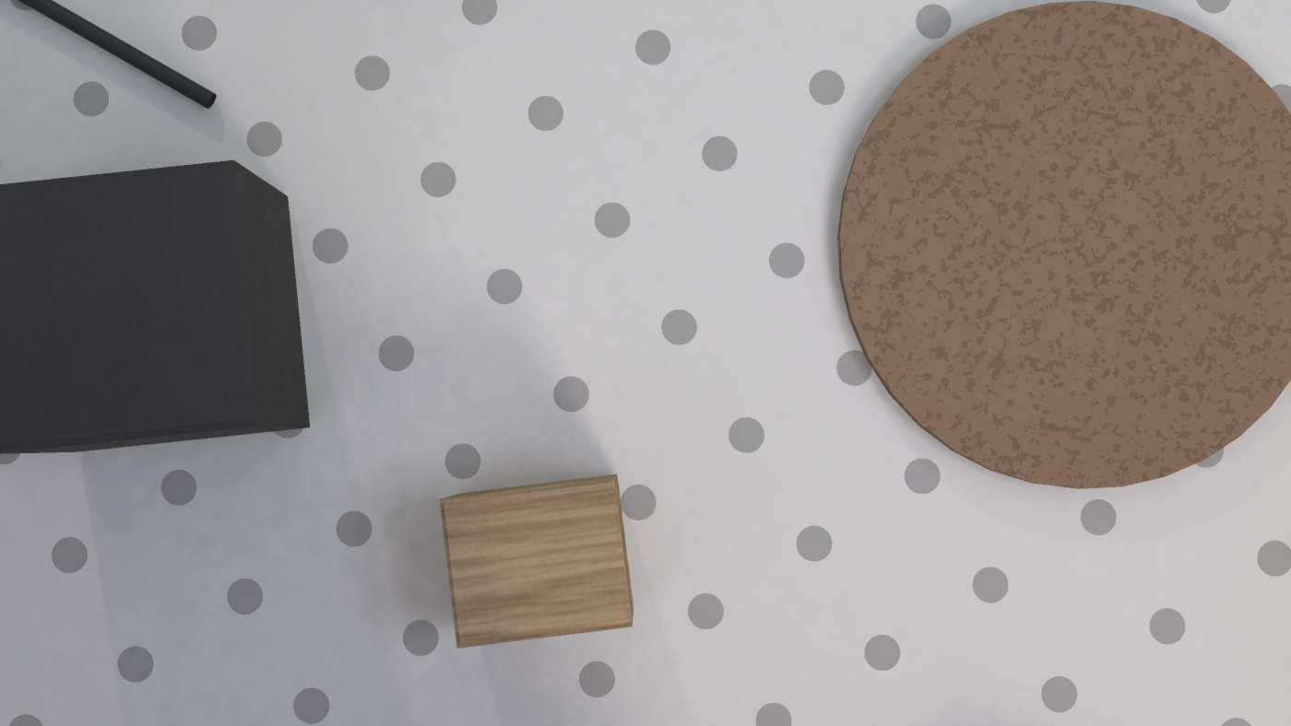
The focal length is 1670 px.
How far into the scene is the block near (147, 310), counting from the camera? In centimeters, please. Number only.

25.8

the spot at pixel (337, 644) vs the spot at pixel (159, 314), which is further away

spot at pixel (337, 644)

The coaster near (1075, 245) is how far from the camera? In centimeters, please. Number only.

29.6

